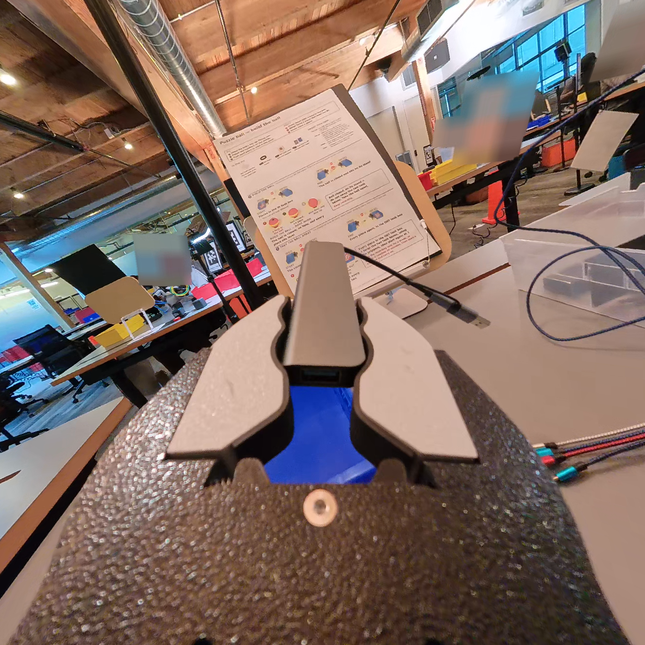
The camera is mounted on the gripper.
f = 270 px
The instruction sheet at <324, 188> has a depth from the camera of 0.533 m.
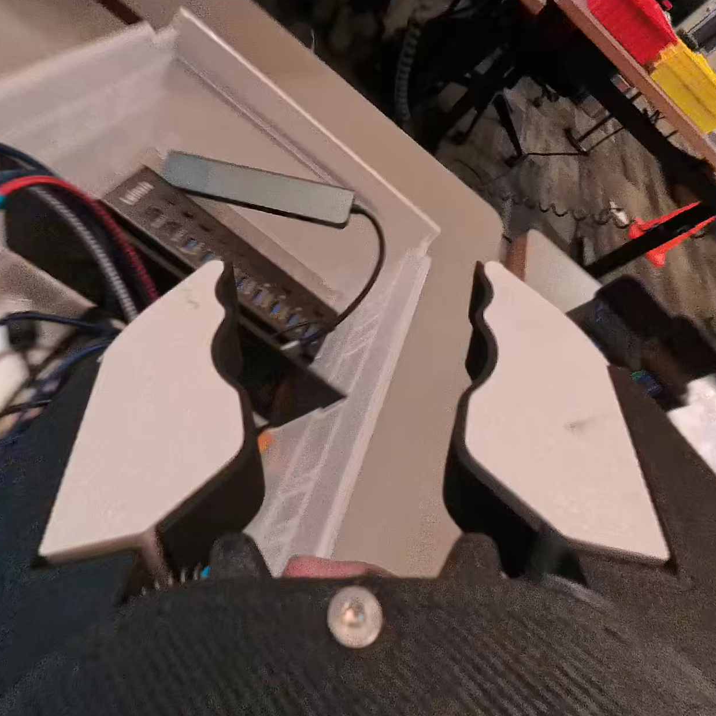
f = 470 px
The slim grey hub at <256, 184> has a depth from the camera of 0.308 m.
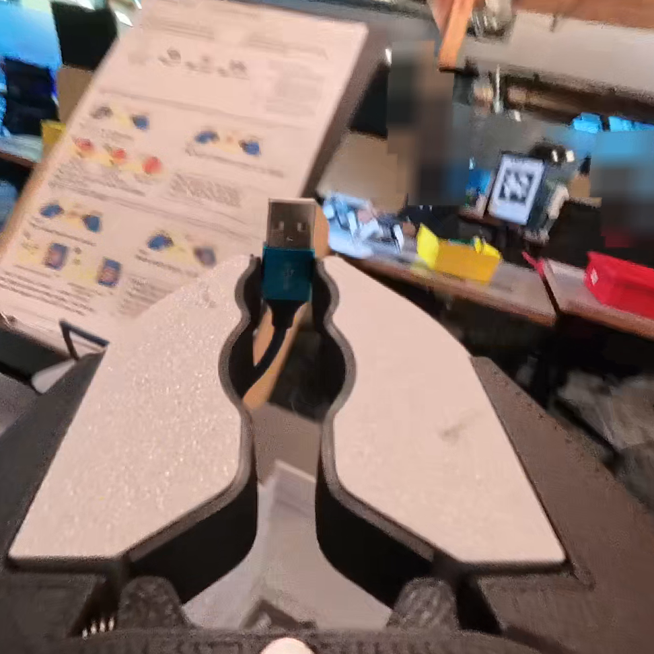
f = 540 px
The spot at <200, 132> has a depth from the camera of 0.560 m.
